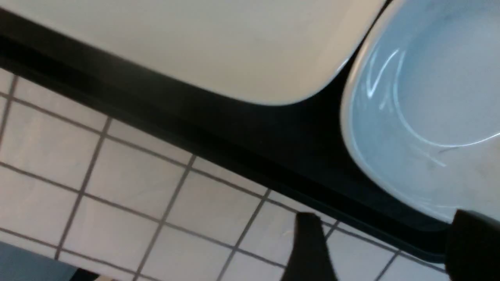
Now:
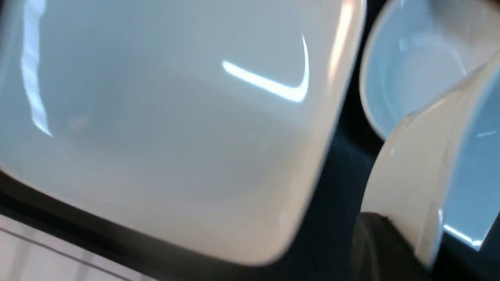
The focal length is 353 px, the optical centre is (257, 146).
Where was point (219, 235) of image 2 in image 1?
[232, 85]
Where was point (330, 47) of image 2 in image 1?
out of view
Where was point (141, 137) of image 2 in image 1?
out of view
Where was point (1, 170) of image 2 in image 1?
out of view
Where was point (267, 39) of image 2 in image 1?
out of view
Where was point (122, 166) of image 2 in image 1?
out of view
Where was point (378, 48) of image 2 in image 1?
out of view
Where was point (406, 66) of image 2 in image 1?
out of view
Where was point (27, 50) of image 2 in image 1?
out of view
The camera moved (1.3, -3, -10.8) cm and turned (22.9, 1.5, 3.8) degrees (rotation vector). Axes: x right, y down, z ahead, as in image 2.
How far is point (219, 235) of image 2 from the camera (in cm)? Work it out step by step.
In image 1: (232, 85)
Lens distortion: small
Without the rotation = (232, 85) rotated by (-22.9, -1.5, -3.8) degrees = (223, 230)
Disparity in y = 230 - 235 = -5 px, too small to triangulate
Estimated depth ≈ 26.5 cm
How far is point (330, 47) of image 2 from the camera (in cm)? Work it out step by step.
In image 1: out of view, so can't triangulate
Estimated depth ≈ 27.5 cm
